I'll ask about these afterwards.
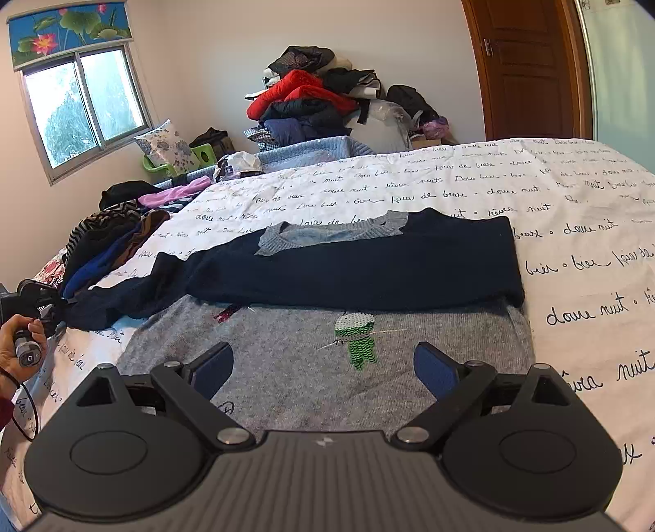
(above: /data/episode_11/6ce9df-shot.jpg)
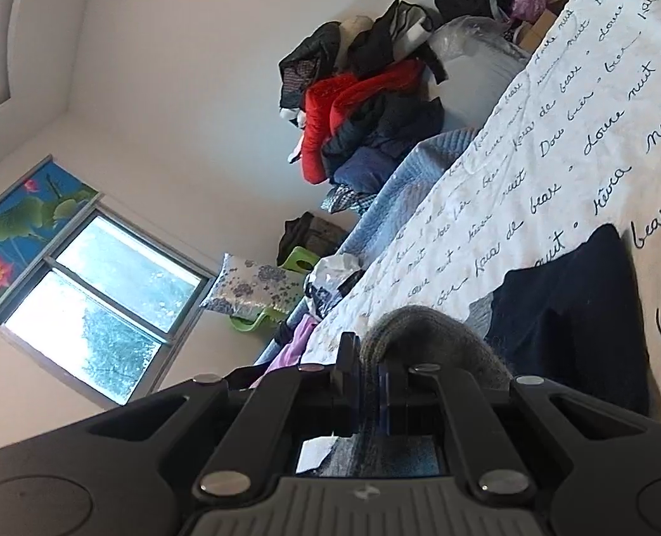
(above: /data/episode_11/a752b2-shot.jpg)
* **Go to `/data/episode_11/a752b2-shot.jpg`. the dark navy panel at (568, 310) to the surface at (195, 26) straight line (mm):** 2762
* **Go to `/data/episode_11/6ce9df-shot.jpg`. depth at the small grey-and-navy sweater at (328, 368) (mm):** 229
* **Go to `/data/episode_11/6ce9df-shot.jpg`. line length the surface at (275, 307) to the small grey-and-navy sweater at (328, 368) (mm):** 106
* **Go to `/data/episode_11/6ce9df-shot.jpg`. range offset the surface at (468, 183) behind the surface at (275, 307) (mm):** 139
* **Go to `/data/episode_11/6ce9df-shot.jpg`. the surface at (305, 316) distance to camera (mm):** 286
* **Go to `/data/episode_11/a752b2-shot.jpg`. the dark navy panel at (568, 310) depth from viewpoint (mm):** 244
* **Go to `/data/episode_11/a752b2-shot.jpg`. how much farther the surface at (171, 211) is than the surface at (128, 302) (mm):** 448
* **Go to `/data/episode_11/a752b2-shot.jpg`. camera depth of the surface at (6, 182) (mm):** 2559
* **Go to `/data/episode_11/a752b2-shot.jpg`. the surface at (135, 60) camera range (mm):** 2657
